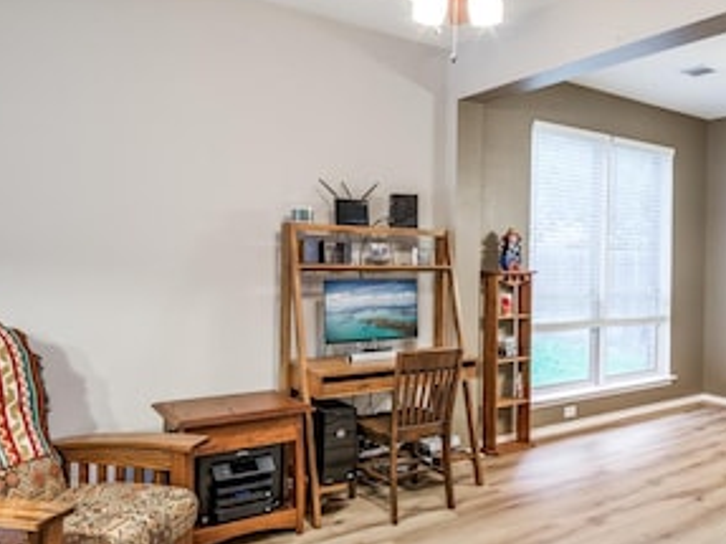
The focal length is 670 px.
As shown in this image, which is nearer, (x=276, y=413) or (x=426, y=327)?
(x=276, y=413)

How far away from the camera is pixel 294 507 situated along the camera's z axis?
131 inches

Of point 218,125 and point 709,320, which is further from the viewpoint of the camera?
point 709,320

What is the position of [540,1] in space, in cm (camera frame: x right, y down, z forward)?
(97, -147, 347)

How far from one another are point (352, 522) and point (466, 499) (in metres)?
0.68

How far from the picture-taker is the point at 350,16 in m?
3.97

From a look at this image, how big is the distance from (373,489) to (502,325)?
1494 millimetres

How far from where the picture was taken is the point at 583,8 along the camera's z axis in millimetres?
3310

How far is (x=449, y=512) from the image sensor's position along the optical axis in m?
3.52

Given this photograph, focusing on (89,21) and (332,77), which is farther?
(332,77)

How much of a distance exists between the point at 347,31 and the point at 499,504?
9.57ft

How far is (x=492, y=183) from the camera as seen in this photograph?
4715mm

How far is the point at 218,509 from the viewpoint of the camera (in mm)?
3178

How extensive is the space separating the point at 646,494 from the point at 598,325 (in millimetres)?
1916

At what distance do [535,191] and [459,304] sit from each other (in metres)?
1.32

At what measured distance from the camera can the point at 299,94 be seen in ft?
13.0

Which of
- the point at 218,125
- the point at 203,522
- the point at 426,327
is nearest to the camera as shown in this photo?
the point at 203,522

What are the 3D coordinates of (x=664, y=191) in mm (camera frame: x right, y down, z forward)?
(2775, -741, 5748)

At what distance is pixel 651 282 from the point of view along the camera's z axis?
574cm

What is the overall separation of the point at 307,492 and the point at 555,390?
243cm

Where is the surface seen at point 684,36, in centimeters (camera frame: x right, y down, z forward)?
(150, -109, 288)

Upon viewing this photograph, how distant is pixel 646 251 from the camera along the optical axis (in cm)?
568

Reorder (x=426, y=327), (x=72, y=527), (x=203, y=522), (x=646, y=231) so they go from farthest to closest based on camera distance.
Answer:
(x=646, y=231) > (x=426, y=327) > (x=203, y=522) > (x=72, y=527)
